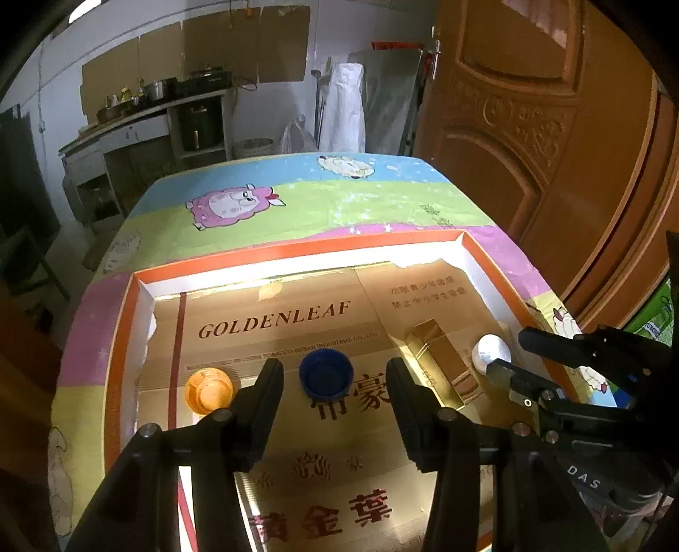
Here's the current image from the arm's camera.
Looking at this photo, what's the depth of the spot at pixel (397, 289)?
That's 20.9 cm.
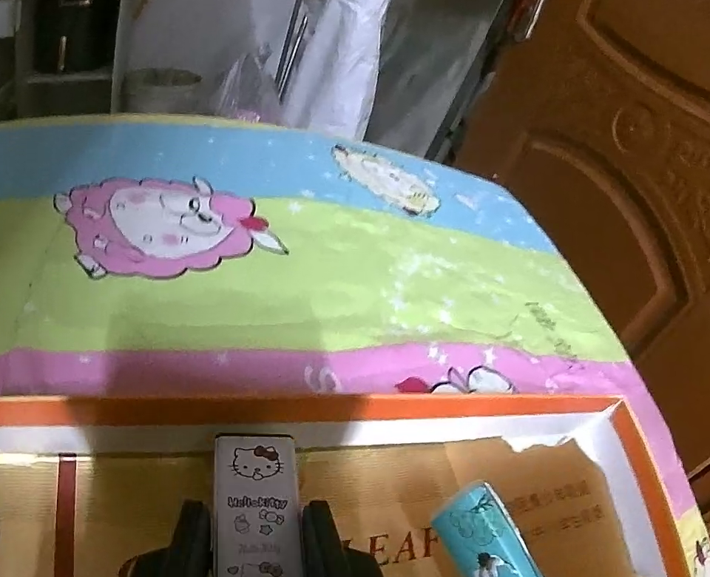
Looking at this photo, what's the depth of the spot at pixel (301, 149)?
That's 36.7 cm.
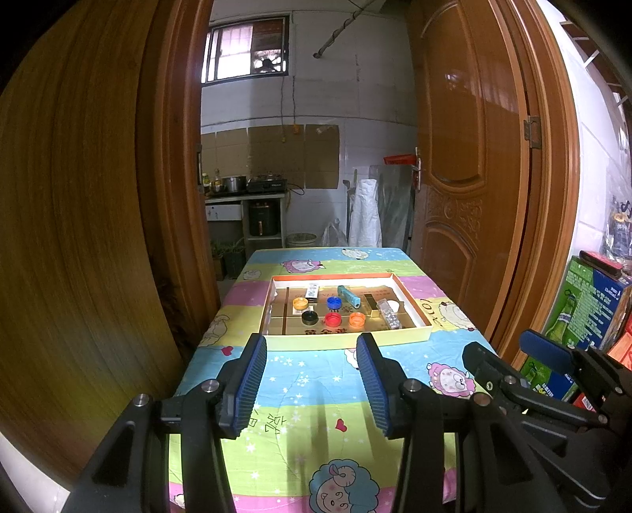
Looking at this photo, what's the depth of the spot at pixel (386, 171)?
That's 212.0 cm.
